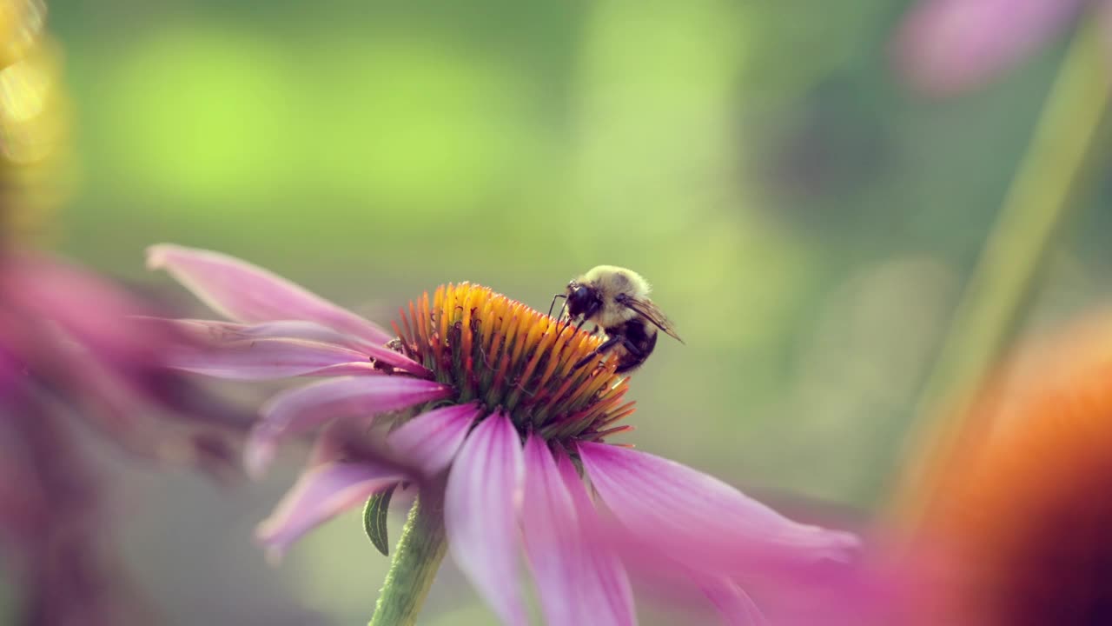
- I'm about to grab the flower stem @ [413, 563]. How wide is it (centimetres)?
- I'd estimate 0.6 centimetres.
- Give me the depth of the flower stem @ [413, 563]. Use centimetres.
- It's about 22.1 centimetres away.
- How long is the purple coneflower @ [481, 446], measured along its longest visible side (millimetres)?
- It measures roughly 100 millimetres.
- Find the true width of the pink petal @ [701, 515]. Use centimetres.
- My estimate is 1.2 centimetres.
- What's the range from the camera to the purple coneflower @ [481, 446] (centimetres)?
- Close to 22.0 centimetres.
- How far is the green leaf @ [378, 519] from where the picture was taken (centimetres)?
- I'd estimate 21.8 centimetres.
